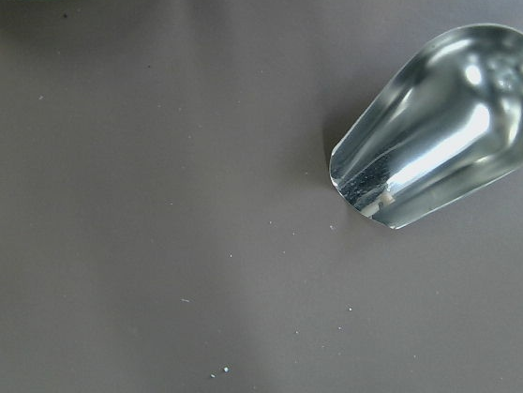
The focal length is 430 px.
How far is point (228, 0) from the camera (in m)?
0.293
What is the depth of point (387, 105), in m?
0.287
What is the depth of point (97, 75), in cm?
29.6
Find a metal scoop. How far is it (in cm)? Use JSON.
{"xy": [467, 112], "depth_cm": 27.5}
